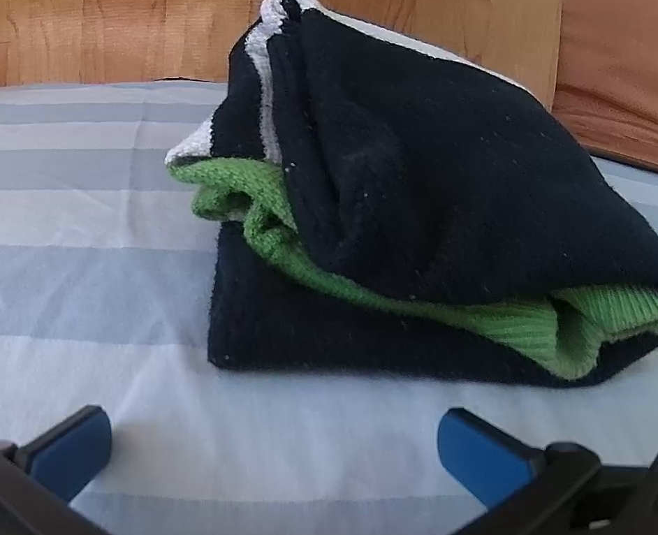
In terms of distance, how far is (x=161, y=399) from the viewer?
156mm

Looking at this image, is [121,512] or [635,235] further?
[635,235]

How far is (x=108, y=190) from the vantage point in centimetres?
26.6

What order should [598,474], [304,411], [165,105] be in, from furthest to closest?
[165,105] > [304,411] > [598,474]

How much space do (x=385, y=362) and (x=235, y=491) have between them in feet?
0.231

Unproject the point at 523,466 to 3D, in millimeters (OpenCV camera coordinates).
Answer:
(41, 40, 96)

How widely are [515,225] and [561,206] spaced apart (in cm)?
2.3

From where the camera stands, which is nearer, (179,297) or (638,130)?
(179,297)

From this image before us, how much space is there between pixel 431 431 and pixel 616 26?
2.080 feet

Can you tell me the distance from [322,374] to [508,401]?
7.0cm

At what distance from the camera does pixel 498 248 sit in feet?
0.541

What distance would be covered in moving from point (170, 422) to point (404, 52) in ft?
0.651

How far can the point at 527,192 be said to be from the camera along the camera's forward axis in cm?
17.8

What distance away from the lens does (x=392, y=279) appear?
15.7 centimetres

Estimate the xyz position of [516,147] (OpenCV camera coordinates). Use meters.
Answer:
(0.078, -0.050, 0.200)

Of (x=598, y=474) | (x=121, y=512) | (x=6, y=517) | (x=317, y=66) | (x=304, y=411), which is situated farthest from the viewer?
(x=317, y=66)

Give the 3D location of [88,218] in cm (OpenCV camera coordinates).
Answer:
(-11.9, -2.5, 23.8)

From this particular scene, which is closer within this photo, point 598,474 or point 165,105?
point 598,474

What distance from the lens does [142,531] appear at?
0.118 meters

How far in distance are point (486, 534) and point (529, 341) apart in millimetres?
119

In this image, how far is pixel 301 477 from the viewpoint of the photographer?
14.2 cm

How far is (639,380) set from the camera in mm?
200

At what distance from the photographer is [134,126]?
0.355m
